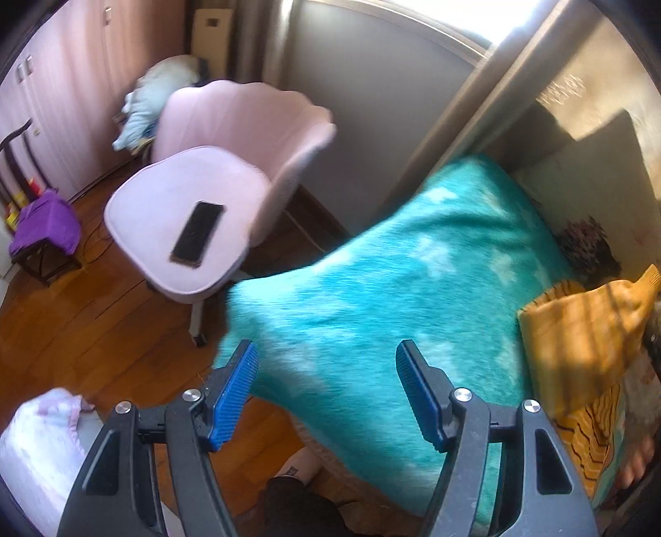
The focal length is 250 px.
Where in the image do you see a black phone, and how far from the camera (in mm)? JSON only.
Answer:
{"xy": [197, 238], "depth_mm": 502}

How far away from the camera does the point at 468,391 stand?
0.233ft

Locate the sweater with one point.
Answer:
(578, 331)

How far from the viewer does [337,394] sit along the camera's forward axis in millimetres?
168

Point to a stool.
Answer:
[45,227]

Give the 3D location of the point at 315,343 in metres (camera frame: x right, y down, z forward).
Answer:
(-0.009, 0.048, 0.176)

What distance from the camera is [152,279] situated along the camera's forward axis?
0.447 meters

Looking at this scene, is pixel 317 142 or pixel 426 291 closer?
pixel 426 291

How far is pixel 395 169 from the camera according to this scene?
68.5cm

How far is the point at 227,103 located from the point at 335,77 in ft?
1.099

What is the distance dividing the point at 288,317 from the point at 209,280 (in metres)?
0.366

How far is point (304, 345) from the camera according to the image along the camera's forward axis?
0.175m

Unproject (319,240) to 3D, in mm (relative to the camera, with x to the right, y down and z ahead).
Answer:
(-36, -156, 1105)

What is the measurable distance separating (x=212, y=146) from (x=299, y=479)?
3.606 feet

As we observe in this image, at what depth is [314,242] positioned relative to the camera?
111.3cm

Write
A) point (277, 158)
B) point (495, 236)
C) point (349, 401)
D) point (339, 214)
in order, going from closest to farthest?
point (349, 401) < point (495, 236) < point (277, 158) < point (339, 214)

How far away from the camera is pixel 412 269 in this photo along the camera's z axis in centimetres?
22.1

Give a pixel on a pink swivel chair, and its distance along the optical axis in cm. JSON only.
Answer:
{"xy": [206, 198], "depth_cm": 54.9}

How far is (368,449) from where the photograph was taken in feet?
0.536

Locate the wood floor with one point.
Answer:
(82, 322)

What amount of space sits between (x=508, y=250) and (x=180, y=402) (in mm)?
365

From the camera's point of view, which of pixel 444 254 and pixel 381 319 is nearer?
pixel 381 319
